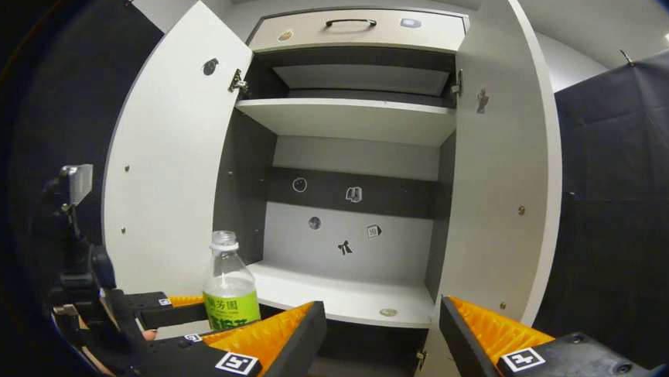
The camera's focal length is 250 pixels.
depth of the spot at <274, 297> (centimeters) = 45.7
the spot at <451, 162> depth value (centimeters) = 45.9
far object the spot at <201, 41> vs the spot at <281, 107> = spot at <281, 107>
